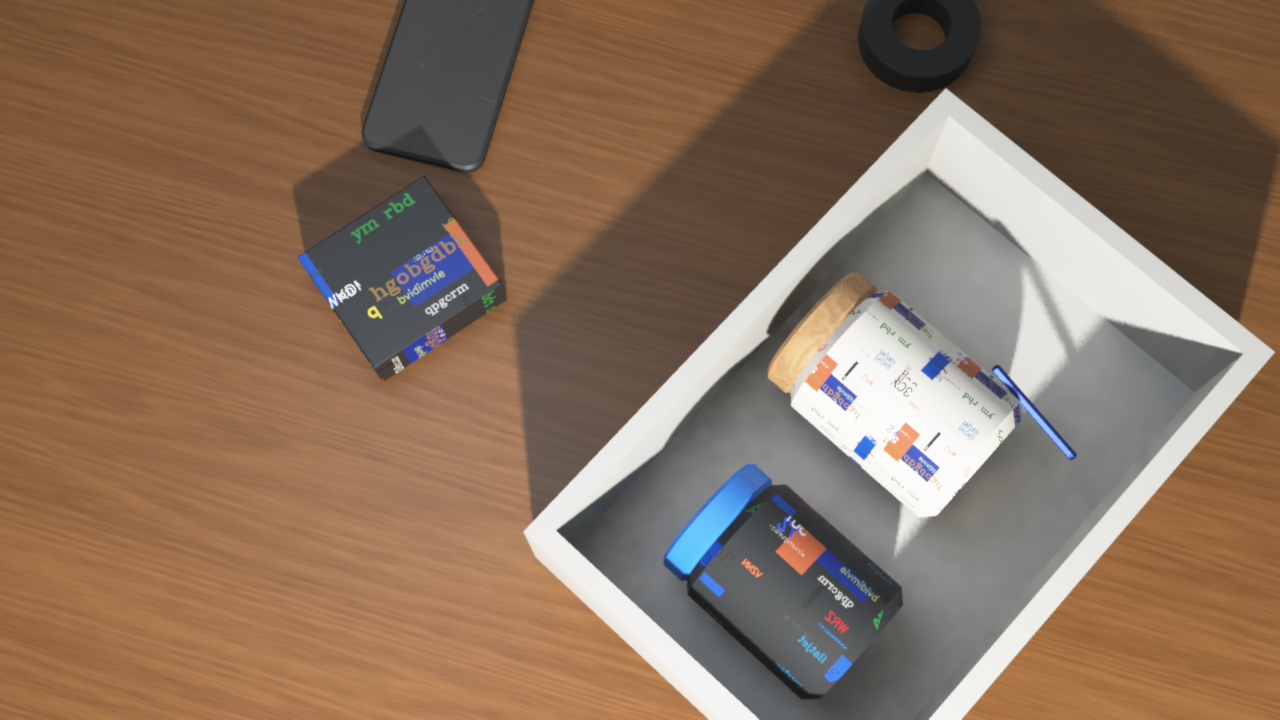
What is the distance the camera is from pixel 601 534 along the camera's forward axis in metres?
0.81

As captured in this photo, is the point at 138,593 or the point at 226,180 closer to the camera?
the point at 138,593

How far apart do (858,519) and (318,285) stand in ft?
0.98

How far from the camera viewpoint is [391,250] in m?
0.82

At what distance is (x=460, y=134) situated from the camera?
863 mm

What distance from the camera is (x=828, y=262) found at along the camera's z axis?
815mm

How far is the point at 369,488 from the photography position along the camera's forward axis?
819 millimetres

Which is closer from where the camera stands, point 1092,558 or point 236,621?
point 1092,558

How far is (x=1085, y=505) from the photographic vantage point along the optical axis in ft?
2.65

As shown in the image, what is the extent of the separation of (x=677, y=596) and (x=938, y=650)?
0.13 meters

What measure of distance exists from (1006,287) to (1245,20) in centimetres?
20.9

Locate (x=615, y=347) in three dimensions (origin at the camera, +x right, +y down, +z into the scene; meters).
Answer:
(-0.013, -0.007, 0.838)

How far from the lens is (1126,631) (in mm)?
794

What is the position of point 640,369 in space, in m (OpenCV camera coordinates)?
(0.000, 0.005, 0.834)

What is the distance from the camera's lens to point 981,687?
28.11 inches

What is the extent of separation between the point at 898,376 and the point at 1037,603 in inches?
4.73

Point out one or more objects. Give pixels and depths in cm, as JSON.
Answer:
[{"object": "jar", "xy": [783, 581], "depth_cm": 73.0}]

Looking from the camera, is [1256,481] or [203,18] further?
[203,18]
